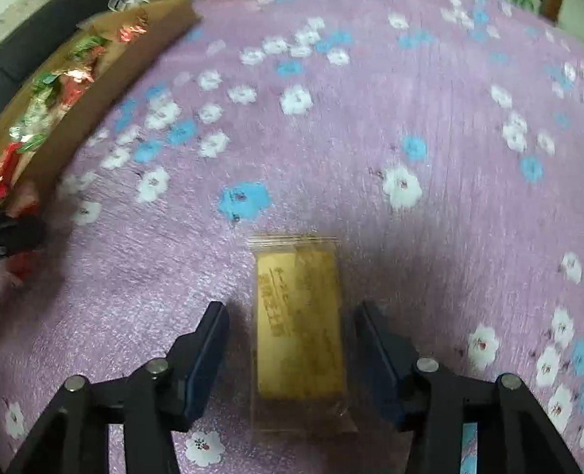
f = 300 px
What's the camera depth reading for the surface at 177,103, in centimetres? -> 20.2 cm
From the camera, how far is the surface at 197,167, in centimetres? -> 16.9 cm
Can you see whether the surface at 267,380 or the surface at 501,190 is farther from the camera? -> the surface at 501,190
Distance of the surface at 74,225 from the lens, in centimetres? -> 16.1 cm
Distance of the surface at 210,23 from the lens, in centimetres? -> 27.4 cm
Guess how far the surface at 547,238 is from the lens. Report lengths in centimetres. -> 12.6 cm
